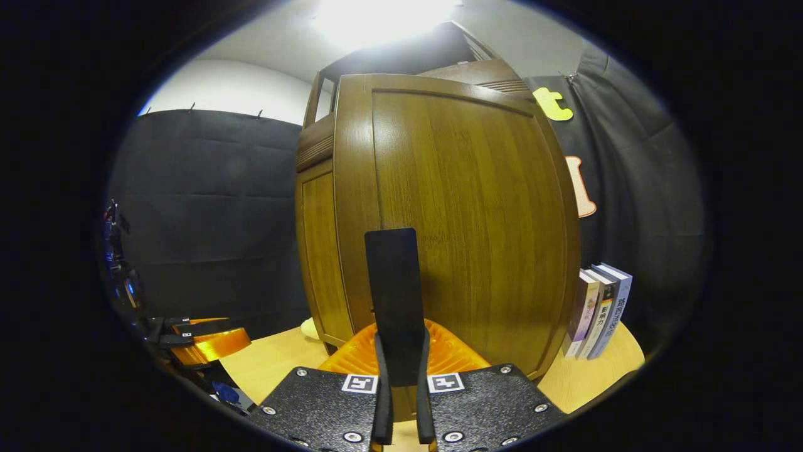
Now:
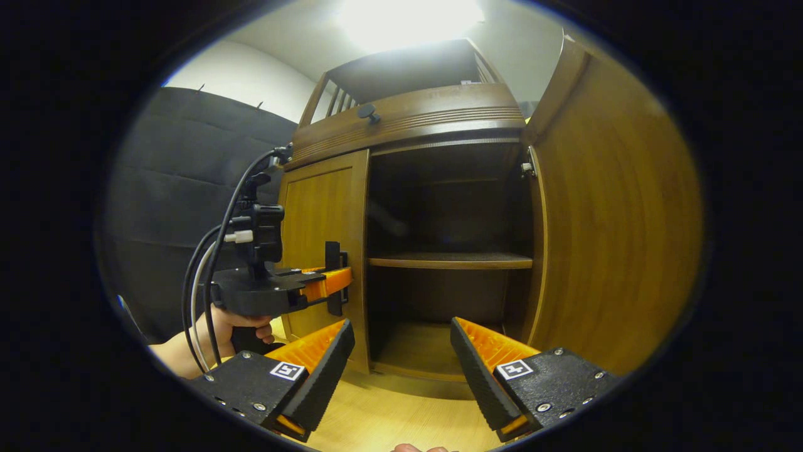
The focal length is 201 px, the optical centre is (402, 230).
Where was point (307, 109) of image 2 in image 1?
[308, 110]
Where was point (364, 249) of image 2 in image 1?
moved
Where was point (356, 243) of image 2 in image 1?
moved
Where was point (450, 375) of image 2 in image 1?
hidden
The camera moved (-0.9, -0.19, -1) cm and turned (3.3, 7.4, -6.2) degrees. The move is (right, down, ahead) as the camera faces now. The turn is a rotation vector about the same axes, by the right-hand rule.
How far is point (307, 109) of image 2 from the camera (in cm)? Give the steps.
Match in image 1: (308, 110)
Lens distortion: too large to triangulate
Estimated depth ~ 37.8 cm
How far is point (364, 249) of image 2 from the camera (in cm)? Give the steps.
Match in image 1: it moved, so can't triangulate
Estimated depth ~ 26.0 cm
